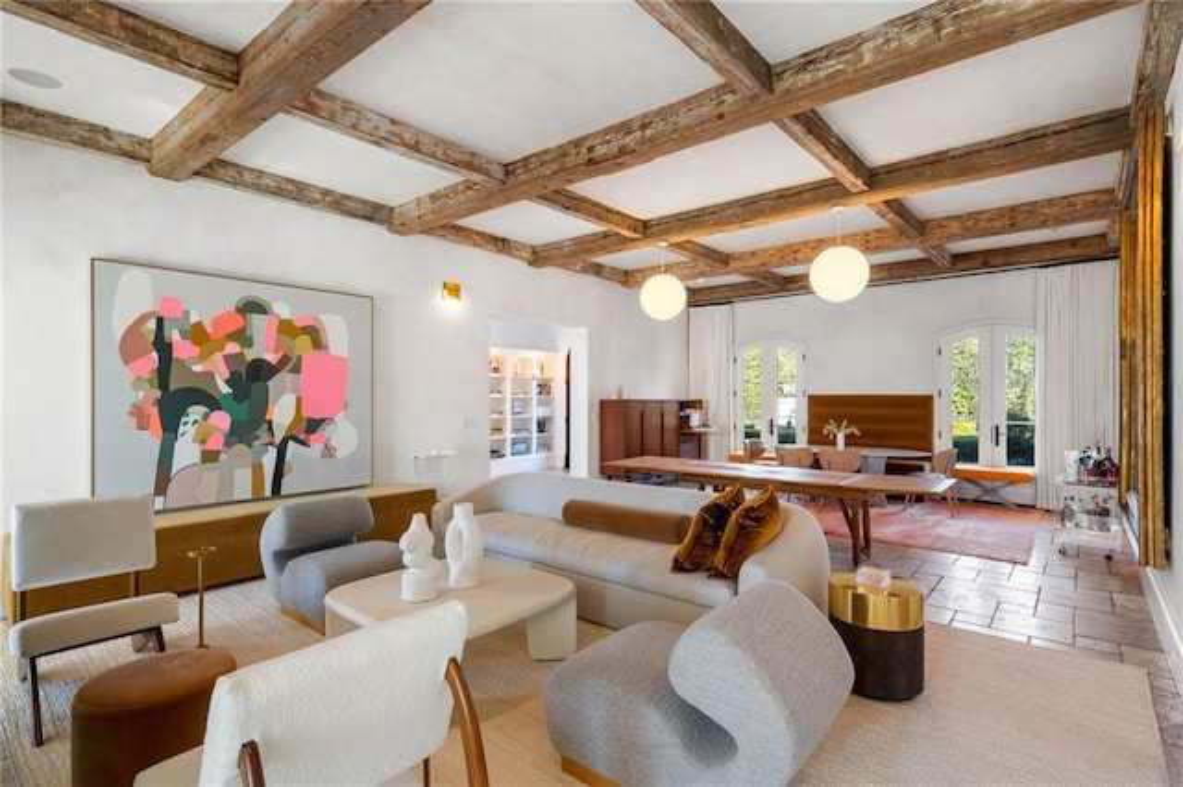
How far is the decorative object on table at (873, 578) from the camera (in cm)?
266.5
